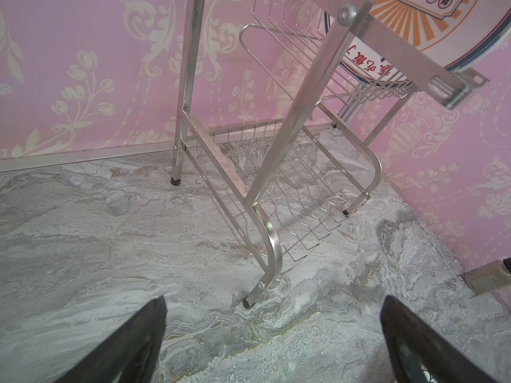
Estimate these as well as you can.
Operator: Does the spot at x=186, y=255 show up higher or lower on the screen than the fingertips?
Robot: Higher.
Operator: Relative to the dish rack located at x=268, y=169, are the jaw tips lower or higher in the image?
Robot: Lower.
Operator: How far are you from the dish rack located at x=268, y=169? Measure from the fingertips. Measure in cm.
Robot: 12.8 cm.
